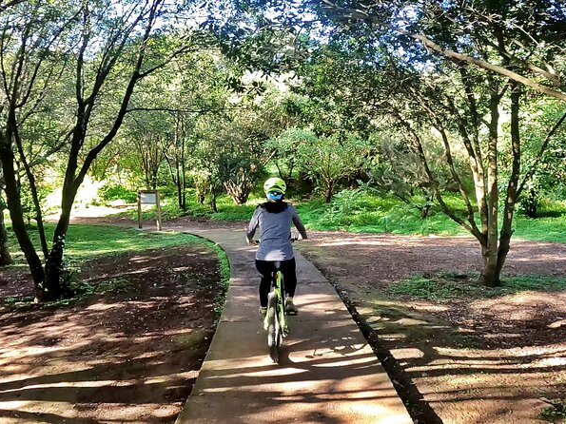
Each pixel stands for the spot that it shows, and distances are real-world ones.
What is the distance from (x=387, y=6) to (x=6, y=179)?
6112 mm

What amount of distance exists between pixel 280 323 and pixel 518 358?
232 cm

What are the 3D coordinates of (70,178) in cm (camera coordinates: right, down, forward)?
(-358, -57, 777)

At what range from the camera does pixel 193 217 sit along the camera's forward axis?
22147mm

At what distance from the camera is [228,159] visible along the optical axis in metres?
20.7

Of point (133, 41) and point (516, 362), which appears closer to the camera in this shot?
point (516, 362)

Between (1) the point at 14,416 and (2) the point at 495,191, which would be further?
(2) the point at 495,191

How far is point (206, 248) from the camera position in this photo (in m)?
12.5

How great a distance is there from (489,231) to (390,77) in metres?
2.95

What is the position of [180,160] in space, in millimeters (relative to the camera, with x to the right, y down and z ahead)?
(-5048, -2545, 22705)

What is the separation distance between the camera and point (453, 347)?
480 cm

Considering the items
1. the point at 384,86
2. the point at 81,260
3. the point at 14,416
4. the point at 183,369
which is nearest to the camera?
the point at 14,416

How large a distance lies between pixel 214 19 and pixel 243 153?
14.7m

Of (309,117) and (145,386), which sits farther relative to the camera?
(309,117)

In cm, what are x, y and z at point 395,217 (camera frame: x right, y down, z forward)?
(436, 20, 1820)

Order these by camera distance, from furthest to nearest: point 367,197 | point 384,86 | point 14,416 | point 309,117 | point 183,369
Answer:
point 367,197
point 309,117
point 384,86
point 183,369
point 14,416

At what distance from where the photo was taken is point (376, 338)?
16.7 ft

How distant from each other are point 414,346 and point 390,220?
531 inches

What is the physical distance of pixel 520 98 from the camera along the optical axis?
7736mm

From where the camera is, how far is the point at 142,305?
725 cm

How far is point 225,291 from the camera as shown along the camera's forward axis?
7.51m

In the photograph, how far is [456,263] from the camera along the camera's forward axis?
33.1ft

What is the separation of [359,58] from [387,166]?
11.3 metres
